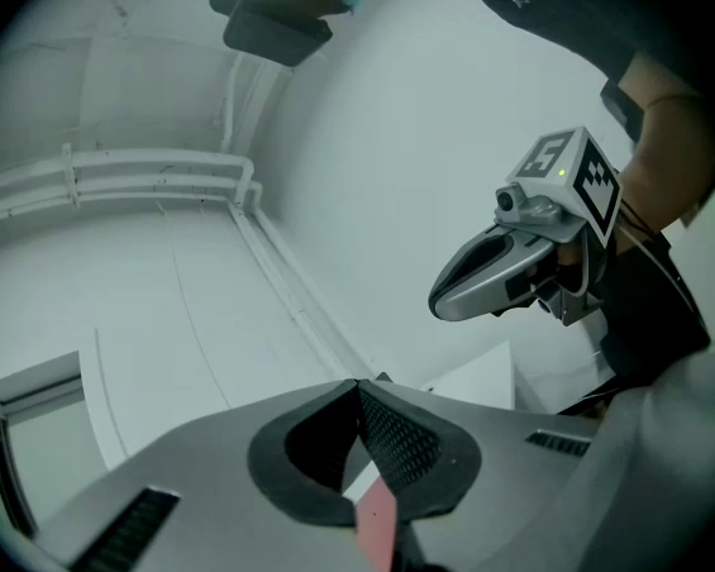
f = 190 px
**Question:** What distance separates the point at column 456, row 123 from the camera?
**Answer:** about 77 centimeters

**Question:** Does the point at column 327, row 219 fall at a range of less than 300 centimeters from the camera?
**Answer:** yes

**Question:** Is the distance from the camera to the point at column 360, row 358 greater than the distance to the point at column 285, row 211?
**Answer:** no

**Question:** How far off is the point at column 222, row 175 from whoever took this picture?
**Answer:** about 132 centimeters

